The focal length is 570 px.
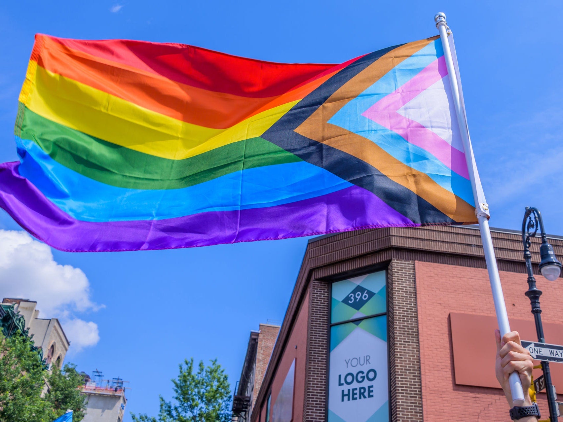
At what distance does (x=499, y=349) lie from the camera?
4699 millimetres

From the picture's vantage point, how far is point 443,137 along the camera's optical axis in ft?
23.2

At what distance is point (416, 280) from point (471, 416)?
4.04 m

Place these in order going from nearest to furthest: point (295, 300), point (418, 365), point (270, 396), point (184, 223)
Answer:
1. point (184, 223)
2. point (418, 365)
3. point (295, 300)
4. point (270, 396)

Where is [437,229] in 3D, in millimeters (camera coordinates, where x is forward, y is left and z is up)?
(17938, -4936, -591)

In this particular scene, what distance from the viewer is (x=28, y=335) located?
54.7 m

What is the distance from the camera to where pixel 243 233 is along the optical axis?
22.7 ft

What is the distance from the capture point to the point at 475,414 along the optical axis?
15.0 metres

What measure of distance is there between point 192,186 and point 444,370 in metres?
10.9

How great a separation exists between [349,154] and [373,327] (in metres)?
10.7

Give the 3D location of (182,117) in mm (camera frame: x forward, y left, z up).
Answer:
(8203, 1429, 1357)

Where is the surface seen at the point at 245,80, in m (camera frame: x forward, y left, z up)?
(8.32, 0.53, 1.92)

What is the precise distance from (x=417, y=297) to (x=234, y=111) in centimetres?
1043

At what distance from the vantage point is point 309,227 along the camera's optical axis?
22.2ft

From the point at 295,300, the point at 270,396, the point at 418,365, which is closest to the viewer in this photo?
the point at 418,365

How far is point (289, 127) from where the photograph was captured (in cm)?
791

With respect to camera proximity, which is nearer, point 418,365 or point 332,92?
point 332,92

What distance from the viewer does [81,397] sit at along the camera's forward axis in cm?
5619

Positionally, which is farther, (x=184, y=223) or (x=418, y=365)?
(x=418, y=365)

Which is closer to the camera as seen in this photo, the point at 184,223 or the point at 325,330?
the point at 184,223

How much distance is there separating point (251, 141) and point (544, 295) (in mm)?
13163

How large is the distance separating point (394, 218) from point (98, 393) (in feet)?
268

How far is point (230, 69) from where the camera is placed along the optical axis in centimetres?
831
